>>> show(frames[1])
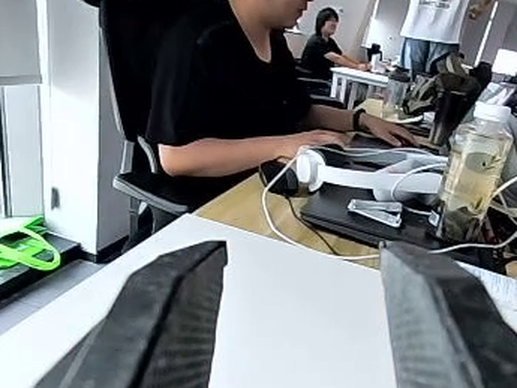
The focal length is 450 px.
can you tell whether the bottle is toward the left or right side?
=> right
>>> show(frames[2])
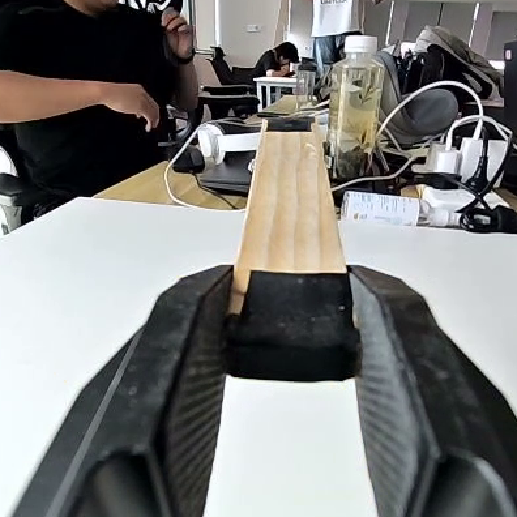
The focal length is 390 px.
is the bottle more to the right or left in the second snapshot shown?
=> right
